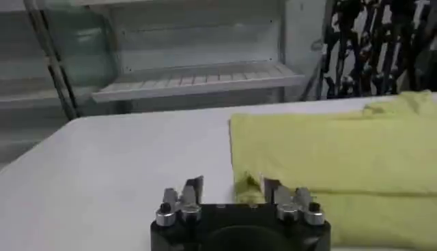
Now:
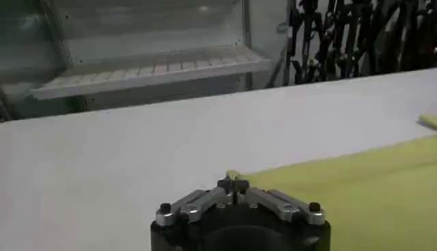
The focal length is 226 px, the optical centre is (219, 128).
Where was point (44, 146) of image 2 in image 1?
[113, 137]
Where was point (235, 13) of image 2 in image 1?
[271, 31]
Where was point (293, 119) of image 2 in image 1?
[320, 128]
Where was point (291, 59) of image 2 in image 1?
[325, 76]
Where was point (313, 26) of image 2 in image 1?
[349, 44]
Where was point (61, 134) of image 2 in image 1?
[125, 128]
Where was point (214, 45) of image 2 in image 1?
[250, 60]
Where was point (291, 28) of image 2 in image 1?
[325, 46]
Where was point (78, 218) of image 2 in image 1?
[146, 188]
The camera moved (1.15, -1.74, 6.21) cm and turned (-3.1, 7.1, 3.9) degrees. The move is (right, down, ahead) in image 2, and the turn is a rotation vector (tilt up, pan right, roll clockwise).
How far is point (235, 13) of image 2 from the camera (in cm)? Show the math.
In image 1: (271, 31)
Lens distortion: small
Corrected for the turn = (271, 31) rotated by (3.1, -7.1, -3.9) degrees = (236, 16)
Parallax in y = 16 - 13 = 3 px, too small to triangulate
Estimated depth ≈ 113.1 cm
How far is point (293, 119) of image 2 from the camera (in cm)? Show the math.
In image 1: (320, 128)
Lens distortion: small
Corrected for the turn = (320, 128) rotated by (3.1, -7.1, -3.9) degrees = (288, 110)
Parallax in y = 110 - 119 = -9 px, too small to triangulate
Estimated depth ≈ 34.6 cm
